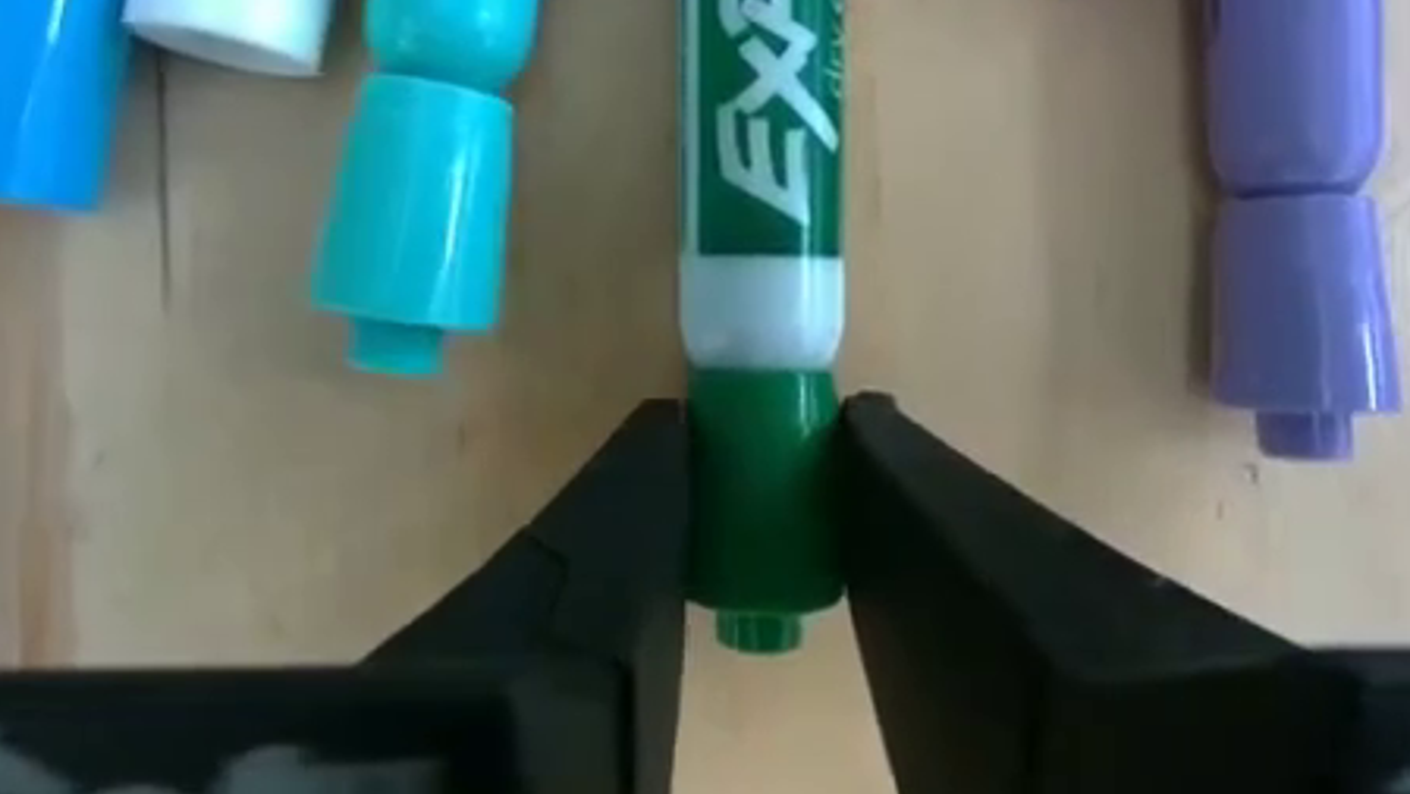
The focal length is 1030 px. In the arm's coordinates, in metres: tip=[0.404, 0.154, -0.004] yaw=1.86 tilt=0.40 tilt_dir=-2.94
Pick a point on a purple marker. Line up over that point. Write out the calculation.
Purple marker: at (1301, 70)
Spot straight below the gripper: (783, 460)
Offset right in the image ≈ 0.053 m
Offset up in the image ≈ 0.041 m
Image right, in the arm's axes = (cos(yaw), sin(yaw)) = (cos(1.86), sin(1.86)) = (-0.285, 0.958)
Image up, in the arm's axes = (-sin(yaw), cos(yaw)) = (-0.958, -0.285)
Move = offset right × image right + offset up × image up = 0.053 × (-0.285, 0.958) + 0.041 × (-0.958, -0.285) = (-0.054, 0.039) m
Goal = tip + move = (0.404, 0.154) + (-0.054, 0.039) = (0.350, 0.193) m
Length of the move = √((-0.054)² + 0.039²) = 0.067 m
Already lined up (within 0.02 m)? 0.067 ≥ 0.02, so no
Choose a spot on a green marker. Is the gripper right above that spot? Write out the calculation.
Green marker: at (758, 193)
Spot straight below the gripper: (783, 460)
Offset right in the image ≈ -0.005 m
Offset up in the image ≈ 0.026 m
Image right, in the arm's axes = (cos(yaw), sin(yaw)) = (cos(1.86), sin(1.86)) = (-0.285, 0.958)
Image up, in the arm's axes = (-sin(yaw), cos(yaw)) = (-0.958, -0.285)
Move = offset right × image right + offset up × image up = -0.005 × (-0.285, 0.958) + 0.026 × (-0.958, -0.285) = (-0.023, -0.012) m
Goal = tip + move = (0.404, 0.154) + (-0.023, -0.012) = (0.381, 0.142) m
Length of the move = √((-0.023)² + (-0.012)²) = 0.026 m
Lined up (within 0.02 m)? 0.026 ≥ 0.02, so no
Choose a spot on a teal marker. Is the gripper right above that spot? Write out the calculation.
Teal marker: at (441, 20)
Spot straight below the gripper: (783, 460)
Offset right in the image ≈ -0.034 m
Offset up in the image ≈ 0.044 m
Image right, in the arm's axes = (cos(yaw), sin(yaw)) = (cos(1.86), sin(1.86)) = (-0.285, 0.958)
Image up, in the arm's axes = (-sin(yaw), cos(yaw)) = (-0.958, -0.285)
Move = offset right × image right + offset up × image up = -0.034 × (-0.285, 0.958) + 0.044 × (-0.958, -0.285) = (-0.032, -0.045) m
Goal = tip + move = (0.404, 0.154) + (-0.032, -0.045) = (0.372, 0.109) m
Length of the move = √((-0.032)² + (-0.045)²) = 0.055 m
Lined up (within 0.02 m)? 0.055 ≥ 0.02, so no
